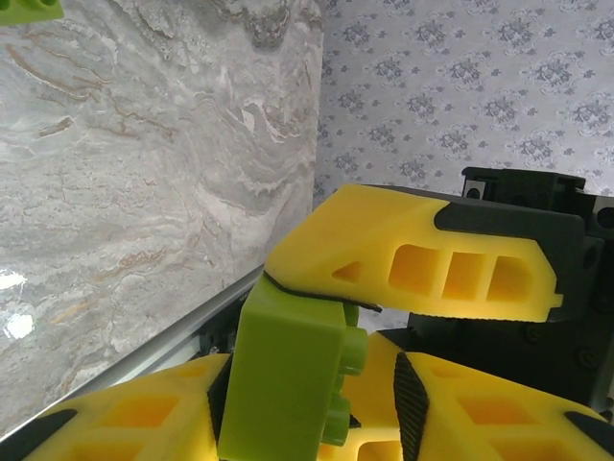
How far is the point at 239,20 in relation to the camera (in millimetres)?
402

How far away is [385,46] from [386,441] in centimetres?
69.2

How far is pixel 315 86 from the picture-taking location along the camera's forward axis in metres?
0.620

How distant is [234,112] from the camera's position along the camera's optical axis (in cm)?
42.4

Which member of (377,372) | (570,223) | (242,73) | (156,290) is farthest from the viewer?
(242,73)

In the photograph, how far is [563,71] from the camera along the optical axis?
578 millimetres

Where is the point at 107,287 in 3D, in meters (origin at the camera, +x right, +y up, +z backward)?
(-0.165, -0.046, -0.303)

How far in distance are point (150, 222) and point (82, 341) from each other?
4.29 inches

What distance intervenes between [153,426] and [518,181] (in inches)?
4.76

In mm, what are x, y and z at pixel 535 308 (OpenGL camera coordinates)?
(53, -18, -88)

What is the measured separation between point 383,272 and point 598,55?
2.256 ft

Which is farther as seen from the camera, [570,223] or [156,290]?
[156,290]

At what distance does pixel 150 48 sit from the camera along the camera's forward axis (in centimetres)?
30.1

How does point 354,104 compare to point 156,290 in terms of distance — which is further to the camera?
point 354,104

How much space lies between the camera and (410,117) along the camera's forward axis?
680 millimetres

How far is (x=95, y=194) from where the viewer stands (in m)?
0.278

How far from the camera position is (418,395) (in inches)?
2.90
